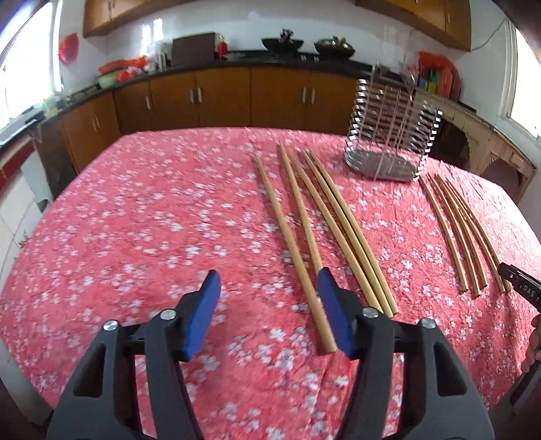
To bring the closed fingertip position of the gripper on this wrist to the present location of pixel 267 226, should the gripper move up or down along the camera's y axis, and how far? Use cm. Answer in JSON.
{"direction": "up", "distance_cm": 2.8}

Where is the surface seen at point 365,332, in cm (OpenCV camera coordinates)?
(3.6, 4.3, 6.6)

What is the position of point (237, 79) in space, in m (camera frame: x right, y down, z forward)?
(-0.208, -0.903, 1.108)

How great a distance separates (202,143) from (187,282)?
265mm

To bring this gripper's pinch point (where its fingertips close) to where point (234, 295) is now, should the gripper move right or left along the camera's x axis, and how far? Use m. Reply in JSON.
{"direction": "left", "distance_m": 0.026}

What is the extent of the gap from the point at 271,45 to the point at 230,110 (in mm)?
582

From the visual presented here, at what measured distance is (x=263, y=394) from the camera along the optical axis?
96 mm

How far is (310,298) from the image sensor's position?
144 mm

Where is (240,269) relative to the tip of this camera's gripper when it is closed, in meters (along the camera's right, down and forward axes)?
(-0.023, 0.005, 0.034)

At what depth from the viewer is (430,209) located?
238mm

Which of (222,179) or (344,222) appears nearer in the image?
(344,222)

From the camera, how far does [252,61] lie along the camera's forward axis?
103.1 centimetres

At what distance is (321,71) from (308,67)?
0.09 metres

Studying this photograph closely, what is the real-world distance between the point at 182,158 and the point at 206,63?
1.28 metres

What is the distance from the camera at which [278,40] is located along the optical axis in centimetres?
101.4

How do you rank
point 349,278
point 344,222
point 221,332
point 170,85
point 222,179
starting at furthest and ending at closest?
point 170,85, point 222,179, point 344,222, point 349,278, point 221,332

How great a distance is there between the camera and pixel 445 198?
26.4 centimetres

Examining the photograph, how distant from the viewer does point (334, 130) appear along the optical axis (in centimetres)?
133.9

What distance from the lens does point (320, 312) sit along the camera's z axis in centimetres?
13.5

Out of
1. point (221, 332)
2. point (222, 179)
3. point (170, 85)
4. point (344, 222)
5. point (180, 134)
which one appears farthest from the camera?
point (170, 85)

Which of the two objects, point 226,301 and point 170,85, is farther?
point 170,85

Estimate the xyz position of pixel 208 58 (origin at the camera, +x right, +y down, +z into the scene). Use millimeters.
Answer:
(-530, -1388, 1345)

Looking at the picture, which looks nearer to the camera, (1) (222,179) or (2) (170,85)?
(1) (222,179)

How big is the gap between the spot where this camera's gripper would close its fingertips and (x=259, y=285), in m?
0.03

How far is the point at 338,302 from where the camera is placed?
0.08 meters

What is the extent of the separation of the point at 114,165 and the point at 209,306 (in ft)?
1.12

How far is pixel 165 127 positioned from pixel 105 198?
4.662 feet
